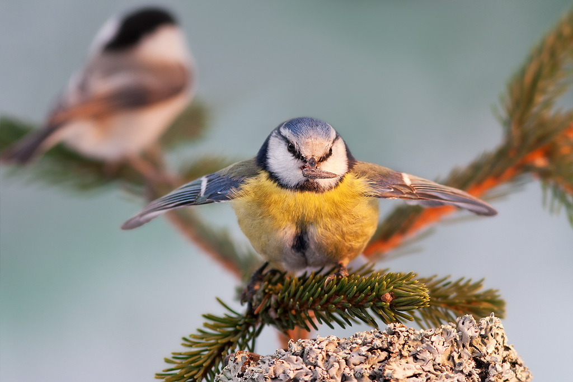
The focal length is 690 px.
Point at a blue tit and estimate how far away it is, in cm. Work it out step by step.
Location: (308, 197)
Opposite edges: (121, 226), (485, 203)
Size in the image = √((485 − 121)² + (226 − 203)²) = 365 px
Real size ≈ 13.5 cm
Distance from the camera = focal length × real size / size in the image = 690 × 13.5 / 365 = 25.5 cm
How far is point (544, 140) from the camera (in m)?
0.295
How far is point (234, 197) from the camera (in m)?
0.262
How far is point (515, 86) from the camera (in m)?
0.307
